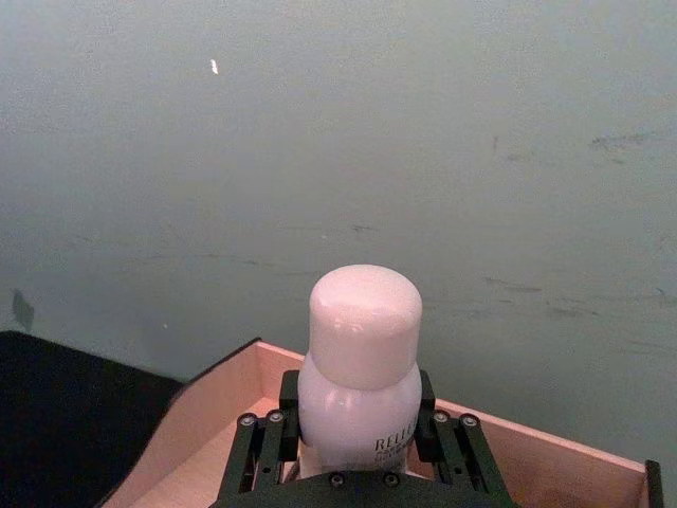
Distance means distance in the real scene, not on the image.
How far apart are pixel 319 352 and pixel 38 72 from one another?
535mm

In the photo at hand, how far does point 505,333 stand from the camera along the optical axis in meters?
0.327

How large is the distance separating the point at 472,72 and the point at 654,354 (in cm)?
22.9

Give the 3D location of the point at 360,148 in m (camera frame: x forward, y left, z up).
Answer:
(0.329, -0.019, 0.083)

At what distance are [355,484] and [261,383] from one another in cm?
27.4

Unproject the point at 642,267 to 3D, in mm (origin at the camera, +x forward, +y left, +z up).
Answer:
(270, -201, -9)

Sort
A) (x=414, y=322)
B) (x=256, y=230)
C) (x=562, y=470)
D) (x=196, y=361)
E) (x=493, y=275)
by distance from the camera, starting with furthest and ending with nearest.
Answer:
(x=196, y=361) > (x=256, y=230) > (x=493, y=275) > (x=562, y=470) > (x=414, y=322)

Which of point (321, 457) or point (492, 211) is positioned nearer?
point (321, 457)

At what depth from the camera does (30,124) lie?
0.507 metres

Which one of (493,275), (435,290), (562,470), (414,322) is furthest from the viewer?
(435,290)

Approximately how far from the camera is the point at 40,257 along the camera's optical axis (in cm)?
60.0

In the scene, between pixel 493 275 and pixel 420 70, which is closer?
pixel 420 70

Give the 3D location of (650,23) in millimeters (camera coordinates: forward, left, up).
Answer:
(229, -174, 127)

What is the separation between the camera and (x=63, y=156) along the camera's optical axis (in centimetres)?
50.0

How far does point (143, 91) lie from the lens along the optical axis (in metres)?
0.409

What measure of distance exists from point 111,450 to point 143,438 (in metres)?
0.031

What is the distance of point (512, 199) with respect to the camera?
0.291 m

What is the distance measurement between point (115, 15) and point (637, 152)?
44.9 cm

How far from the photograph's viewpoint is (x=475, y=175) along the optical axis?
29.7 cm

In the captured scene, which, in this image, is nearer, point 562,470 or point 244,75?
point 562,470

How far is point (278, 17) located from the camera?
1.054 feet

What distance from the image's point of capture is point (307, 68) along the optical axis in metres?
0.325

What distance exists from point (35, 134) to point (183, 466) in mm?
453
